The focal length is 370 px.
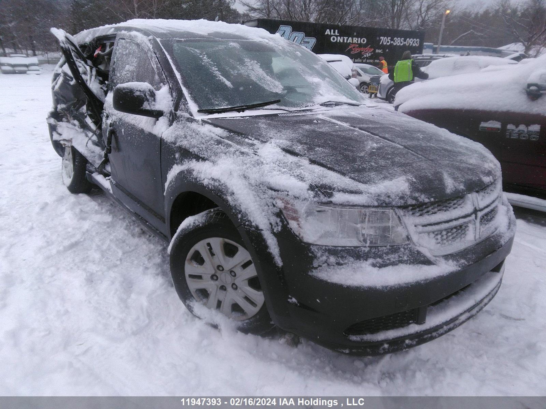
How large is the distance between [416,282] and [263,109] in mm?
1473

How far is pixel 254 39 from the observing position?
3027 mm

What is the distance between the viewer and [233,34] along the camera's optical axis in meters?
3.01

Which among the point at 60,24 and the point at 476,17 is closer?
the point at 60,24

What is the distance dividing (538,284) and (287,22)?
59.3 feet

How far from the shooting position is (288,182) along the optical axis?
65.5 inches

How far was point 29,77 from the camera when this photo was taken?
20.5 metres

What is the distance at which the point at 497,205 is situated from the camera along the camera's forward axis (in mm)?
2127

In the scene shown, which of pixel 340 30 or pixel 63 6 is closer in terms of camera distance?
pixel 340 30

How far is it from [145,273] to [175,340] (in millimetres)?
811

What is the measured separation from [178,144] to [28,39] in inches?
1557

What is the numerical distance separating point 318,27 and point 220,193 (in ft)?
65.2

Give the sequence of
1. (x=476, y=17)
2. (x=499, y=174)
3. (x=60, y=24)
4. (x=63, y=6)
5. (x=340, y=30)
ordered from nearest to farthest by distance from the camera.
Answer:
(x=499, y=174) → (x=340, y=30) → (x=60, y=24) → (x=63, y=6) → (x=476, y=17)

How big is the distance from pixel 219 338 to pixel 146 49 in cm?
207

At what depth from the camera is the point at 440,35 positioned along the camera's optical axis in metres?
37.5

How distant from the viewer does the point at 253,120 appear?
2.23 m

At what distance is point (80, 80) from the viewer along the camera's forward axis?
357 centimetres

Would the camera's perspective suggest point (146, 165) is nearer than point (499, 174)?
No

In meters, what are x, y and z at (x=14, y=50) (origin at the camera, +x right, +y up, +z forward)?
(-23.09, 13.78, 32.69)

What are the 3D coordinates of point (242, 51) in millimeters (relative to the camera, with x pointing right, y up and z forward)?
(-232, 1179, 2805)

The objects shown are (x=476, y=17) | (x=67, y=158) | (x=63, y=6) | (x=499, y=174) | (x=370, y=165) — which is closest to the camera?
(x=370, y=165)

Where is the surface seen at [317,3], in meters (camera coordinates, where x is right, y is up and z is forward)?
(2.46, 11.20, 20.38)

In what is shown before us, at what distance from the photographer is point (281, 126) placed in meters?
2.17
